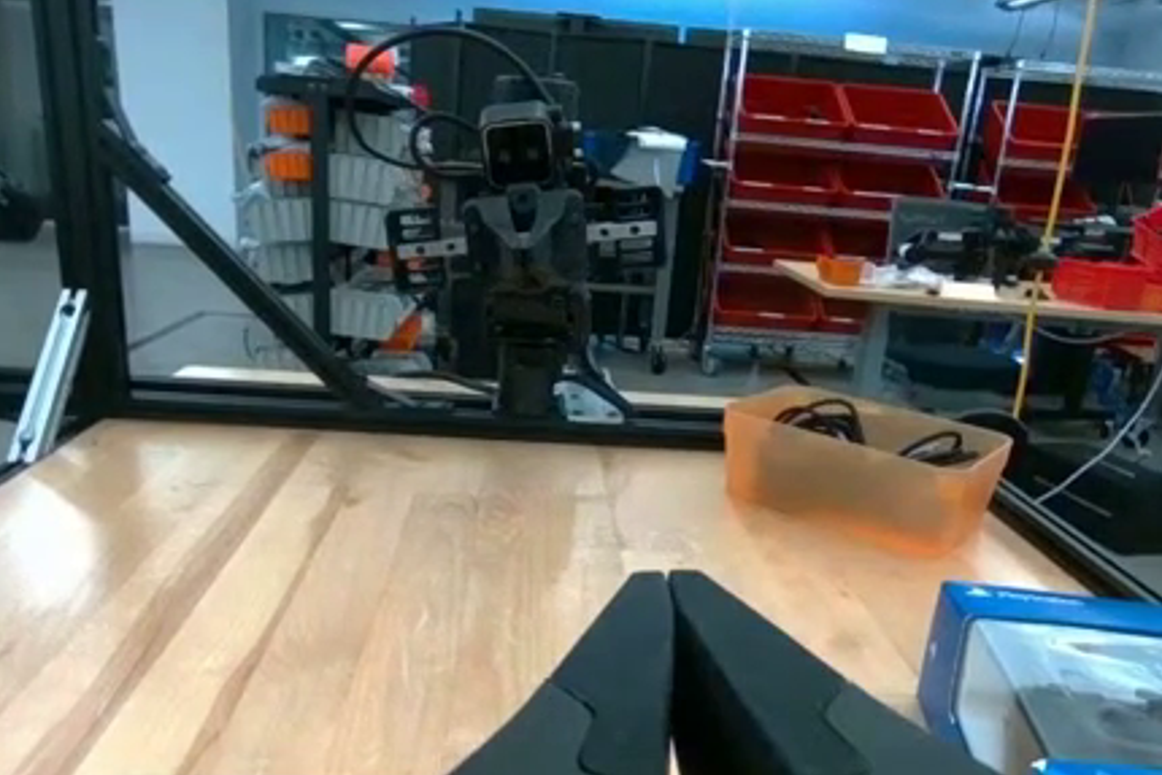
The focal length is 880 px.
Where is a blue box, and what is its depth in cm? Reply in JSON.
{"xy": [1103, 695], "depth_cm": 32.4}
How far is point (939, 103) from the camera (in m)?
3.894
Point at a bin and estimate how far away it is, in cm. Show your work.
Pixel: (906, 503)
Endpoints: (725, 435), (987, 501)
Apparent size = √((987 − 725)² + (501 − 435)²) = 270 px
Actual size ≈ 19.1 cm
Distance from the camera = focal length × actual size / apparent size = 880 × 19.1 / 270 = 62.3 cm
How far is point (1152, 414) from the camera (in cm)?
345.3
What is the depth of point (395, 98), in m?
2.563
